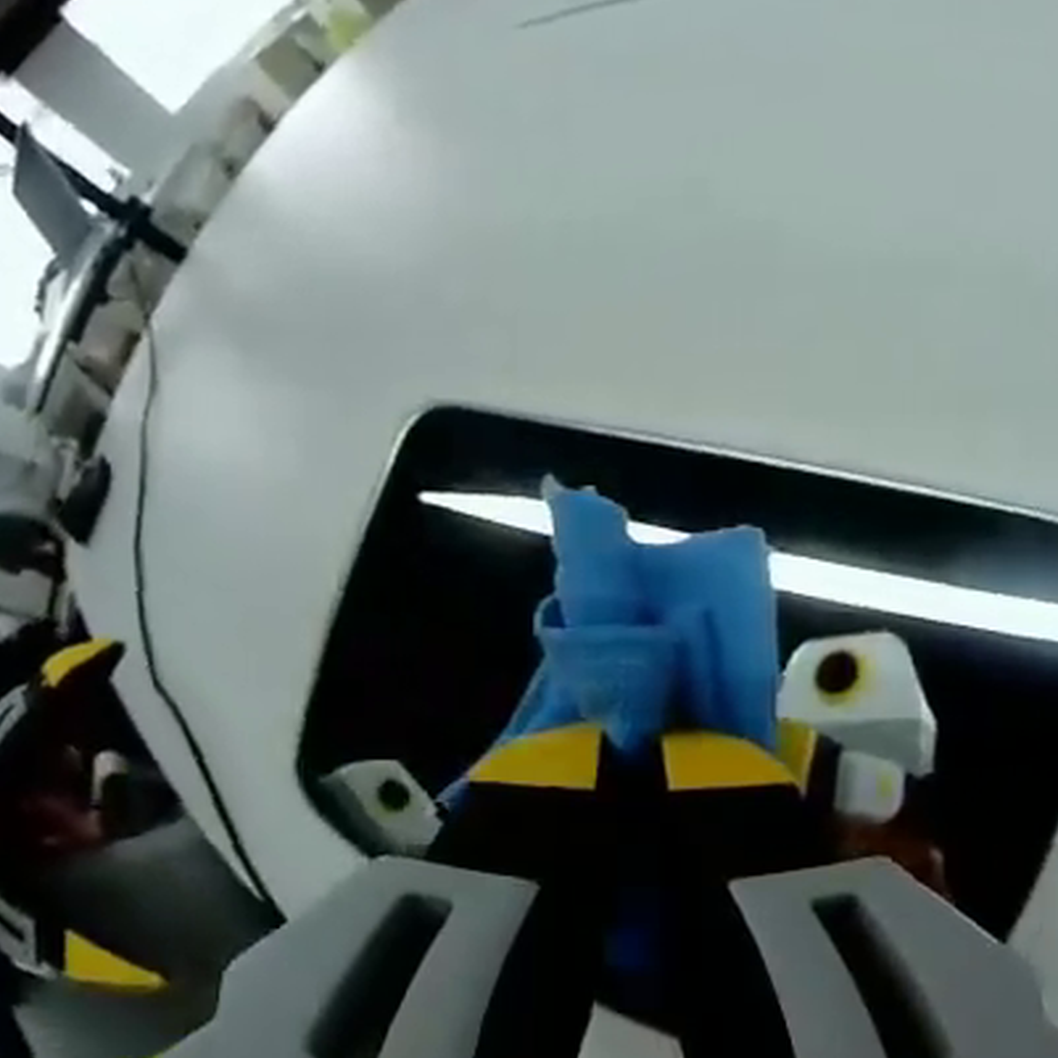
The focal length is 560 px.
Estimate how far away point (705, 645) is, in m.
0.107
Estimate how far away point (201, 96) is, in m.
2.449
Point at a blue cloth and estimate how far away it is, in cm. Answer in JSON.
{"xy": [655, 634], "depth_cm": 10.4}
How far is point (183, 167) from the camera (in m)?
2.642
